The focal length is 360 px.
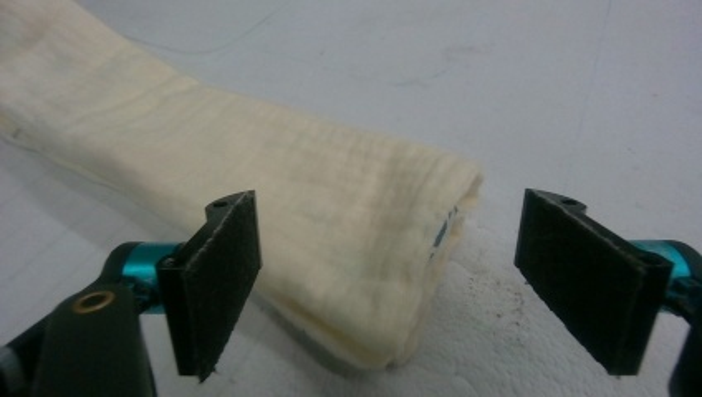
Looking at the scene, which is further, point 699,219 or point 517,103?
point 517,103

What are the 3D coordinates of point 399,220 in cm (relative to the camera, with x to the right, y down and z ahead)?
(1.6, 0.7, 11.4)

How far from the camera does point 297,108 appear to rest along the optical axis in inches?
7.48

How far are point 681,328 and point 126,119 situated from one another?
0.705ft

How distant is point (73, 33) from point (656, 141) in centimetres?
30.8

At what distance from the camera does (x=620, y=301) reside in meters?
0.066

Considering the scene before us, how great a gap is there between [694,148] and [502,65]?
0.096 meters

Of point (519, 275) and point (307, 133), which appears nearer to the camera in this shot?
point (519, 275)

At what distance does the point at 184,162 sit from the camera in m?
0.137

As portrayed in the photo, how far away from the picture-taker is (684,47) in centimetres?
20.6

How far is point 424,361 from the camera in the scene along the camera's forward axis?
0.369ft

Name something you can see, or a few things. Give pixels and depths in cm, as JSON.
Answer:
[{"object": "cloth", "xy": [331, 224], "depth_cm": 12.6}, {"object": "mat", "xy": [297, 186], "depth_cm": 13.5}]

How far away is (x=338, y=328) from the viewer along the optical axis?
0.103m

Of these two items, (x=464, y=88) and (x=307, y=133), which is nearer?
(x=307, y=133)

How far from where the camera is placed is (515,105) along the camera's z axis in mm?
183

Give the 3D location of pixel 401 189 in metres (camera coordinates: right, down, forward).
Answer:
(0.017, -0.003, 0.122)

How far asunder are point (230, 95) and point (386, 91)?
0.081 m

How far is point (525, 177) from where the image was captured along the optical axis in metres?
0.155
